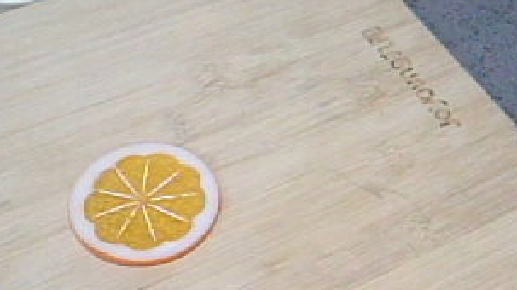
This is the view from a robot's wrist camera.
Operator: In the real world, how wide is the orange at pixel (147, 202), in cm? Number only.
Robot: 5.7
